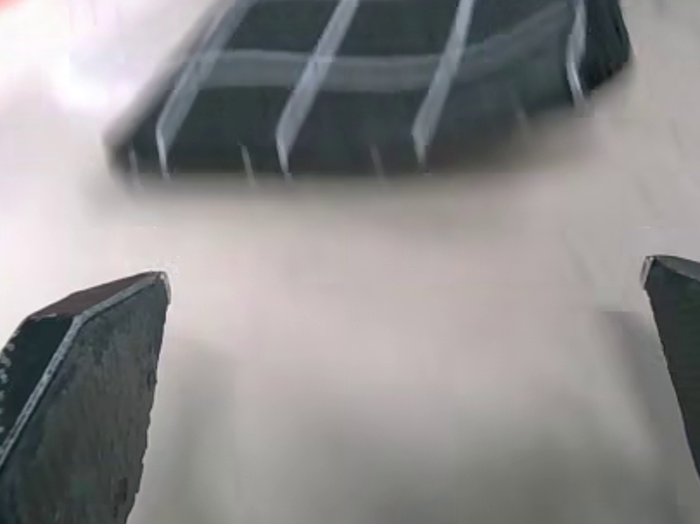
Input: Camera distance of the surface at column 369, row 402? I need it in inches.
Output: Roughly 4.3 in
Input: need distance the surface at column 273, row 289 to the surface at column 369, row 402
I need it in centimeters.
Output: Roughly 3.1 cm
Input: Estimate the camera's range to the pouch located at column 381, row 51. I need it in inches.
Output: Roughly 6.7 in
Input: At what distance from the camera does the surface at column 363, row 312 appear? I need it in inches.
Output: Roughly 4.8 in
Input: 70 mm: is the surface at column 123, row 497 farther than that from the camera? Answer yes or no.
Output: Yes
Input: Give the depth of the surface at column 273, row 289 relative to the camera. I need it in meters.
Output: Roughly 0.129 m
